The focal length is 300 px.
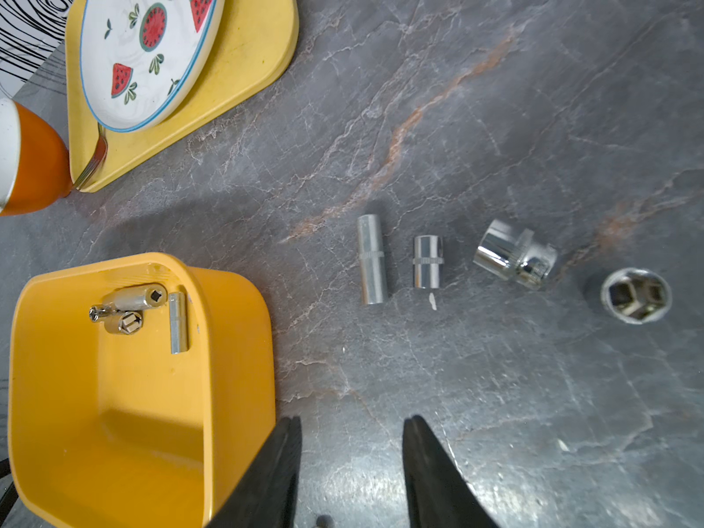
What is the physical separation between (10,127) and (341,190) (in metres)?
0.354

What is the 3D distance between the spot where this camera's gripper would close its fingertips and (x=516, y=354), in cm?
9.5

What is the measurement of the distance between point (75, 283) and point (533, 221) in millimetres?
338

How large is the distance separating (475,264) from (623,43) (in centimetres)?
11.1

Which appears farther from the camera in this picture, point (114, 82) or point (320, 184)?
point (114, 82)

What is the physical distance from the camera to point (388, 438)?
171 mm

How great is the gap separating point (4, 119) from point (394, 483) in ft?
1.530

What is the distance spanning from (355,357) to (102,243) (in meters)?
0.312

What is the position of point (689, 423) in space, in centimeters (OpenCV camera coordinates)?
(13.4, 5.9, 11.8)

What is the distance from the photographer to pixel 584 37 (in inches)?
5.47

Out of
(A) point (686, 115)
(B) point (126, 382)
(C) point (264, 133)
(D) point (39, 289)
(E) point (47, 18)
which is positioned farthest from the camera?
(E) point (47, 18)

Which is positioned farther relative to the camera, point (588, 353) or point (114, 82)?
point (114, 82)

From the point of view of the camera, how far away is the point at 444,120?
165 millimetres

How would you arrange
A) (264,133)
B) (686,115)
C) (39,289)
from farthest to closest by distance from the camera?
(39,289) → (264,133) → (686,115)

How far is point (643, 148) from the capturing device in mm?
128

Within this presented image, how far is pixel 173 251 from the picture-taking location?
26.4cm

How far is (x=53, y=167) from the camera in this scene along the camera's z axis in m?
0.316

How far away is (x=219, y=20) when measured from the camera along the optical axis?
0.735 feet

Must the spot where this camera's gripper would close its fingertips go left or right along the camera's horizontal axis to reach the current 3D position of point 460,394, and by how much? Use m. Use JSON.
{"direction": "right", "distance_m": 0.057}

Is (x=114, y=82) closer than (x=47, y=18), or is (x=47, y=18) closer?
(x=114, y=82)

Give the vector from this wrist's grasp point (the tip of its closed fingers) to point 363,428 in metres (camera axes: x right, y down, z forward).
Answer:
(0.007, 0.042, 0.082)

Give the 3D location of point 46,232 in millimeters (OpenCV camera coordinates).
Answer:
(-395, -37, 378)

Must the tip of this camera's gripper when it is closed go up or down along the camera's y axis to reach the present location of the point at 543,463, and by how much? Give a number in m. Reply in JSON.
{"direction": "down", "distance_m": 0.037}

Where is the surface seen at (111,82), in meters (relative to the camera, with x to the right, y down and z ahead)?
(-0.245, -0.173, 0.298)

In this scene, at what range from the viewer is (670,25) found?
126 mm

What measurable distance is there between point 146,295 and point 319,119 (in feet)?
0.638

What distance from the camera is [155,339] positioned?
26.3 cm
